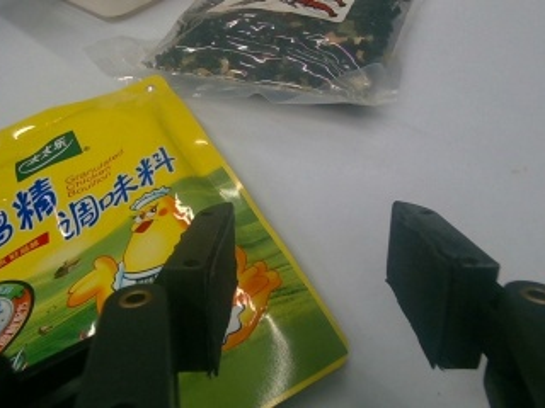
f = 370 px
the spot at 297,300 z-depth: 0.13 metres
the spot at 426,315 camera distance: 0.08 metres
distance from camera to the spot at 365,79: 0.20 metres
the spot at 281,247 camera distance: 0.15 metres
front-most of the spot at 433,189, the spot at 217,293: The spot at 217,293
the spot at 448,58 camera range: 0.24 metres
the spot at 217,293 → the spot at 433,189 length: 0.13 metres
